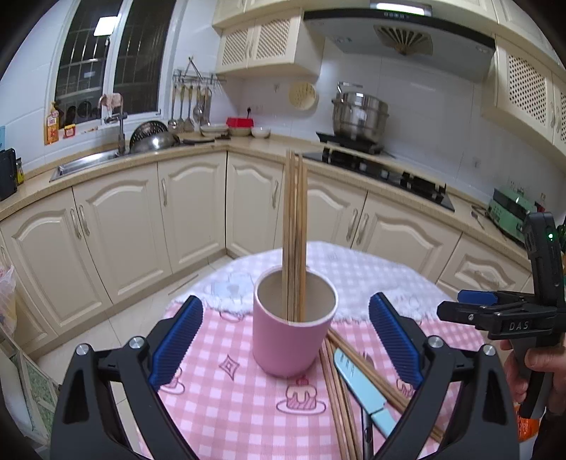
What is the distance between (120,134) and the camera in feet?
2.932

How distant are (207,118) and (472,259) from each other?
1.886m

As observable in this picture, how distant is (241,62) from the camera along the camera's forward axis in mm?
1139

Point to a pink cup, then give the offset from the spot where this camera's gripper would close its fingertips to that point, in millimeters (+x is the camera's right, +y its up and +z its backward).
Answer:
(290, 340), offset (5, -56, -45)

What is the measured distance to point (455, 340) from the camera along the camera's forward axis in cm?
26.0

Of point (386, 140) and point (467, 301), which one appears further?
point (386, 140)

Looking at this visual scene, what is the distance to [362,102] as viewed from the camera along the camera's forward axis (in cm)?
82.6

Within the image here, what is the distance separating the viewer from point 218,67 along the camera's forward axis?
4.130 ft

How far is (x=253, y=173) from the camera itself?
3.569 feet

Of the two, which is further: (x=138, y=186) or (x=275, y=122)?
(x=275, y=122)

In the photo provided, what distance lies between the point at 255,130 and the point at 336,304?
1628 millimetres

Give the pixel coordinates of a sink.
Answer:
(85, 162)

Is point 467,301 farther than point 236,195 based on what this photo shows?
No

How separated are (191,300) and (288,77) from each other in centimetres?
170.5

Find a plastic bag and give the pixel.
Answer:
[6, 300]

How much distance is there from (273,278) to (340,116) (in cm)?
96.6

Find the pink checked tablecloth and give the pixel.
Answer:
(219, 400)

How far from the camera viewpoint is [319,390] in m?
0.205

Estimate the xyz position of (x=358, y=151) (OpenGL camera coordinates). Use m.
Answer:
(0.319, 0.372, -0.868)

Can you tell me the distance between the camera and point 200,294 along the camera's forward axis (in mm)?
308

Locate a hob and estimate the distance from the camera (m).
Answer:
(382,170), 0.808 m

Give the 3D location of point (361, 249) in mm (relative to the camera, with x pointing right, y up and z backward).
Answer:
(318, -54, -874)
